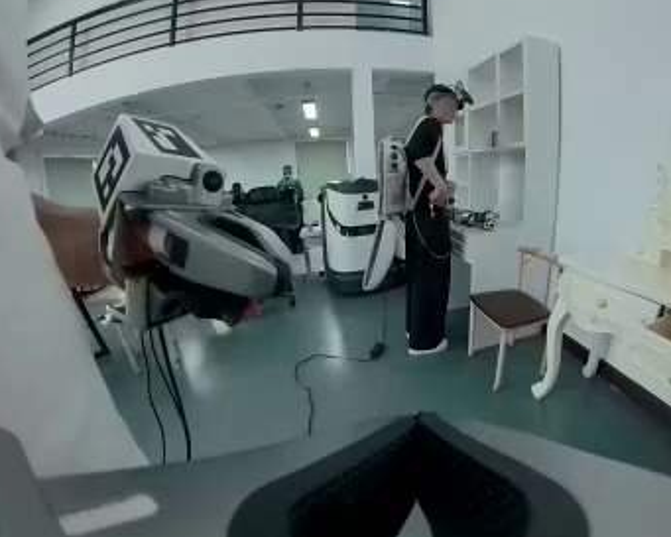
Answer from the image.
Tell me the distance from the viewpoint to the spot at (534, 227).
4.5 ft

depth from camera for the spot at (372, 195)
7.9 ft

Q: distance between the spot at (211, 309) and the spot at (372, 195)?
7.5 ft

The spot at (353, 370) — depth?
5.4 ft

In terms of depth, which comes first from the camera: the spot at (634, 213) or the spot at (211, 140)?
the spot at (634, 213)

So how far away from us is the spot at (388, 205) in this picture?
4.8 ft

